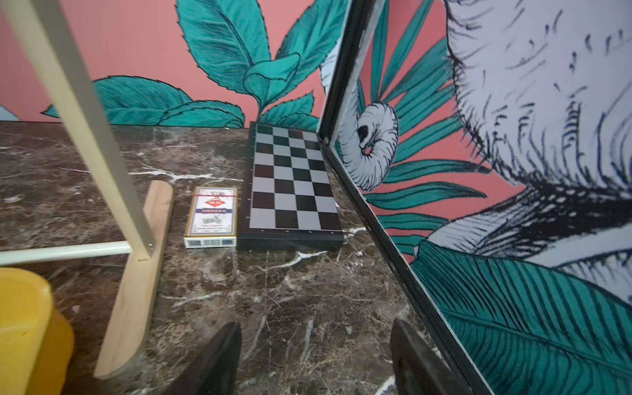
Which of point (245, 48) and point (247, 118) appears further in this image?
point (247, 118)

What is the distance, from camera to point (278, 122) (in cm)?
56.4

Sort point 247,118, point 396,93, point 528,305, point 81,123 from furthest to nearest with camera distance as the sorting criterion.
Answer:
point 247,118 → point 396,93 → point 528,305 → point 81,123

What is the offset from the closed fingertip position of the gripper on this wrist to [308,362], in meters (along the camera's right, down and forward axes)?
(-0.005, 0.100, 0.129)

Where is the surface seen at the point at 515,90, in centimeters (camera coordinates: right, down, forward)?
(22.8, -11.8, 24.8)

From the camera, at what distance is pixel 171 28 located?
38.0 cm

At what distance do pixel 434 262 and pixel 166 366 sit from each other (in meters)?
0.361

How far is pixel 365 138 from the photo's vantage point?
0.497 m

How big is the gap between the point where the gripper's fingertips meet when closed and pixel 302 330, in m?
0.168

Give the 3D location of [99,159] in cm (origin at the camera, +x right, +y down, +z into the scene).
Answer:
(-15.4, -3.0, 15.9)

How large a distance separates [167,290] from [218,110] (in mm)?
383

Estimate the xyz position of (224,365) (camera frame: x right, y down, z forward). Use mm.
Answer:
(-31, 53, 77)

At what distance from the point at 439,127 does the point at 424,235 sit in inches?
6.28

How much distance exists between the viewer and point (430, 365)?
0.218 ft

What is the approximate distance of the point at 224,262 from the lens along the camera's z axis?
27.4cm

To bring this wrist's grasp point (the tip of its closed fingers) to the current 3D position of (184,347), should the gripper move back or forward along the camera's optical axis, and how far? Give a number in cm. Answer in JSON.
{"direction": "forward", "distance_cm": 11.3}

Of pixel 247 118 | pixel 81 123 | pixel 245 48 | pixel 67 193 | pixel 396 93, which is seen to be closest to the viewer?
pixel 81 123

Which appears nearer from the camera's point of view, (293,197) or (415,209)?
(293,197)

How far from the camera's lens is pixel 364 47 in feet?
1.576

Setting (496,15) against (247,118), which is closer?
(496,15)

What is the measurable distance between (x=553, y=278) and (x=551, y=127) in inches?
5.63

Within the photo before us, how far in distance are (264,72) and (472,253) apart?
1.607 feet

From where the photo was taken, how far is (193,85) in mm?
445

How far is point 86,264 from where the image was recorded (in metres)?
0.236

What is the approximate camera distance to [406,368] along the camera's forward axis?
79 mm

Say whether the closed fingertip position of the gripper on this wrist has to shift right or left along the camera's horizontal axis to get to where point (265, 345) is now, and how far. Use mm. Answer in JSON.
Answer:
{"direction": "left", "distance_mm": 49}

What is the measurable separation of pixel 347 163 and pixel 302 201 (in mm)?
268
